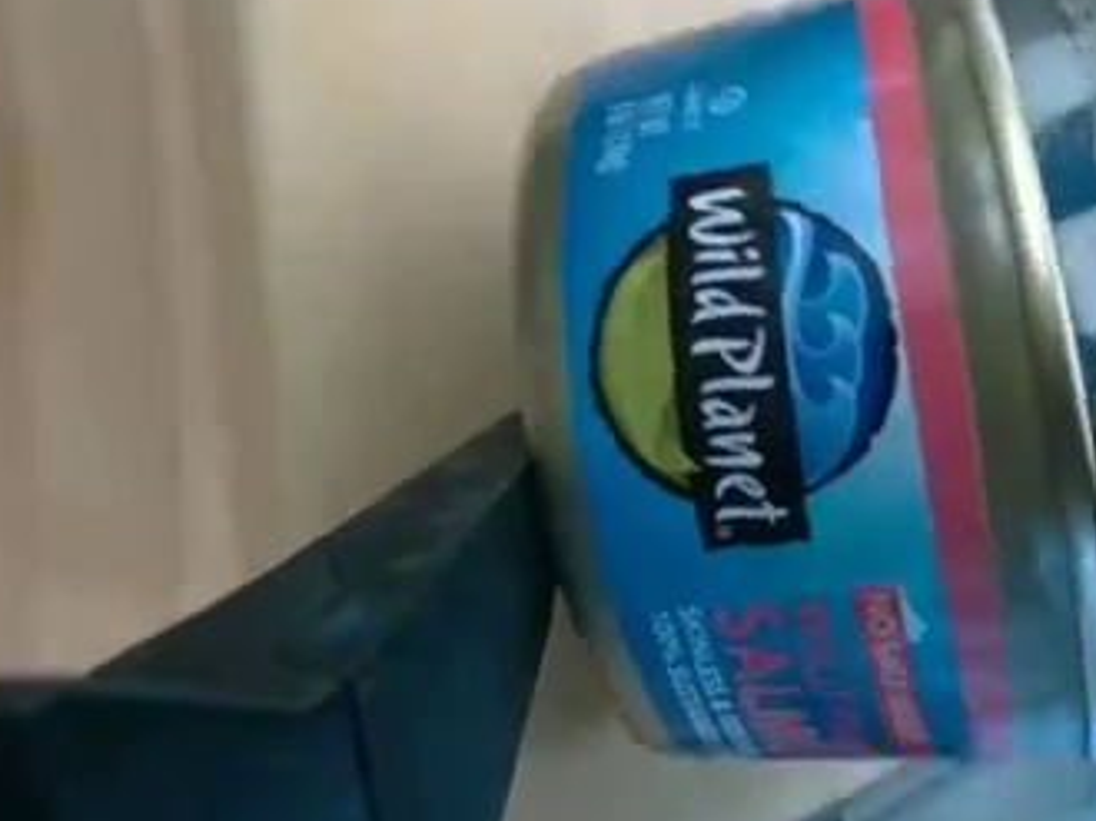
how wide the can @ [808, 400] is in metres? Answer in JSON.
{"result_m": 0.044}
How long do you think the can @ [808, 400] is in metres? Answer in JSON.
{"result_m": 0.066}
